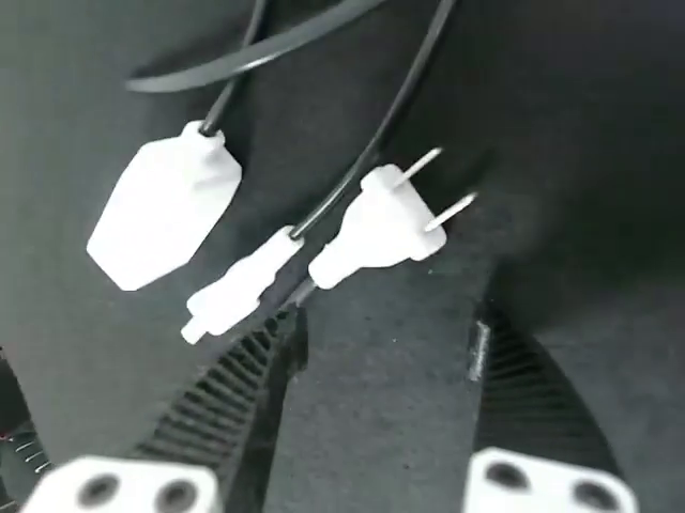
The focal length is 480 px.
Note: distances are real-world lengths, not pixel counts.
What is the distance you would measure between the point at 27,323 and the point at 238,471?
209 mm

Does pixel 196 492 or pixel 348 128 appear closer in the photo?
pixel 196 492

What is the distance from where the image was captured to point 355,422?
0.154 metres

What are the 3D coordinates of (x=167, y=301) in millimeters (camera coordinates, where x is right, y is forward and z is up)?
(-63, 182, -20)

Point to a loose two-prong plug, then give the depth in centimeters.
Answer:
(380, 227), 11.5 centimeters

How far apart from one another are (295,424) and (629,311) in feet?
0.369

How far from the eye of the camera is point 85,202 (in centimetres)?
18.3

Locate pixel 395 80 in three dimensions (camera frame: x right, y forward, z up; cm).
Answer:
(1.3, 10.7, 3.7)

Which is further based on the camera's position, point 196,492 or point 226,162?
point 226,162

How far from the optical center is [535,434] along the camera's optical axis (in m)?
0.086

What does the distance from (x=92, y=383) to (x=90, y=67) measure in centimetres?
14.9

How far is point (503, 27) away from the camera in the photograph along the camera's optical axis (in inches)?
3.68

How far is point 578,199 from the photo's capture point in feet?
0.323

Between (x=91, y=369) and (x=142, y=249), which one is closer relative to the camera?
(x=142, y=249)

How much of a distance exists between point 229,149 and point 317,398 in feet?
0.275

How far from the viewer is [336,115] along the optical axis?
0.117m

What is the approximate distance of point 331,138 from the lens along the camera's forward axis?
120 millimetres

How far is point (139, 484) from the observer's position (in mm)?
73
